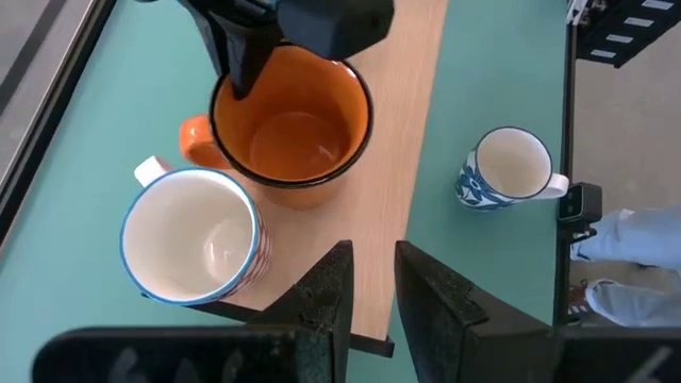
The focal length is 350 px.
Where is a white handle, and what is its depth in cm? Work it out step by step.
Location: (154, 166)
Opposite edges: (137, 178), (164, 161)
Size in the image = √((164 − 137)² + (178 − 161)²) = 32 px
Real size ≈ 2.1 cm
Depth = focal length × real size / size in the image = 350 × 2.1 / 32 = 23.0 cm
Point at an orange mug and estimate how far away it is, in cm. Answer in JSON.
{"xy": [287, 134], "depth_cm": 29.7}
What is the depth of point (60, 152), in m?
0.483
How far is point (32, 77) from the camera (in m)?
0.545
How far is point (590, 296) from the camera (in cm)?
117.3
